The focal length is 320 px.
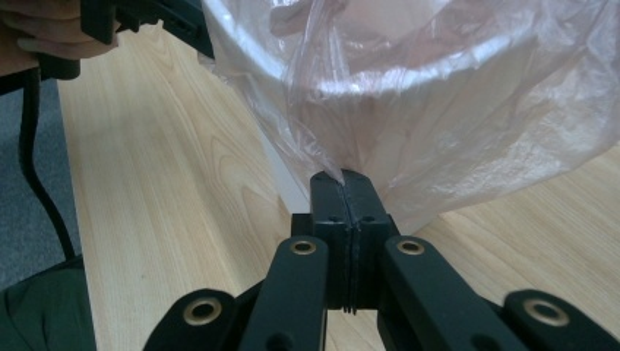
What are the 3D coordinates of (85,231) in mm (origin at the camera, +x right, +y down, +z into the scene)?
(-178, 44, 251)

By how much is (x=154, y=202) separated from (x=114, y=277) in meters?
0.06

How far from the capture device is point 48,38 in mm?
197

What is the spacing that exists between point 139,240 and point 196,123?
13.0 centimetres

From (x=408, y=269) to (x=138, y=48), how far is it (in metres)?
0.47

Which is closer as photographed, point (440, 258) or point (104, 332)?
point (440, 258)

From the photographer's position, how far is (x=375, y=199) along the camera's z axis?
0.09 metres

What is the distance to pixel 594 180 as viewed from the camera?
0.803 feet

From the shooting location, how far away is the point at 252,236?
0.782ft

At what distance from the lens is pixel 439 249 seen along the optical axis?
22.1 centimetres

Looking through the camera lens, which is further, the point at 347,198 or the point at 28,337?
the point at 28,337

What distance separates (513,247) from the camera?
0.712ft

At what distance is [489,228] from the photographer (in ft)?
0.74

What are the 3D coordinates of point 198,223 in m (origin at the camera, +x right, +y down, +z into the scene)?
(-0.087, 0.037, 0.249)

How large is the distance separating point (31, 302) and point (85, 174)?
11.9 cm

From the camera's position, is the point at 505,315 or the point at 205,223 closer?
the point at 505,315

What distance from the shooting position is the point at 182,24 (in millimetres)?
172
